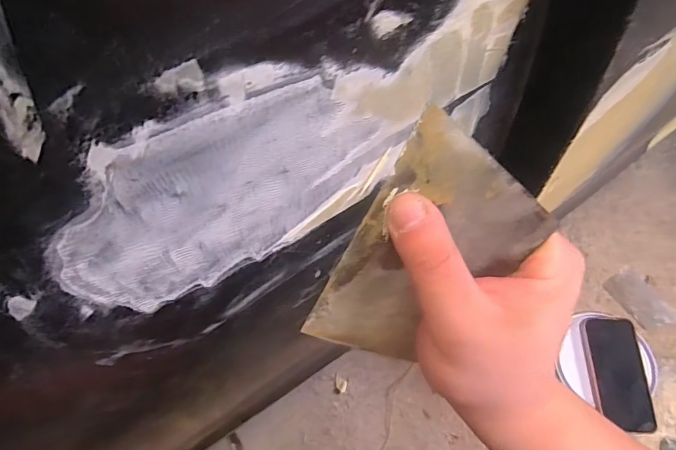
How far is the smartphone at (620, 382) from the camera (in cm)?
61.1
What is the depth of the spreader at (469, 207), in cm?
19.8
